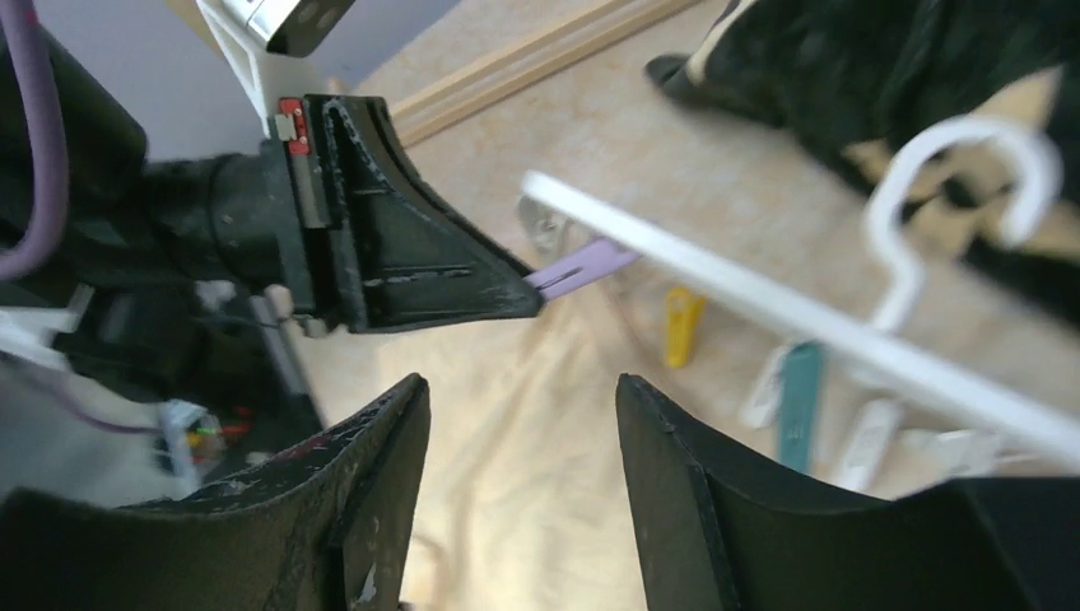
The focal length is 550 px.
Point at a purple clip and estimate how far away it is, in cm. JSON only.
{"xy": [601, 257], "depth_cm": 23.6}
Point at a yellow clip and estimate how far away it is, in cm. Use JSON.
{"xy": [684, 304], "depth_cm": 37.4}
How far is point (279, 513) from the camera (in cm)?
6.2
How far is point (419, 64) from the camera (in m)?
0.613
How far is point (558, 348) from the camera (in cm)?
40.1
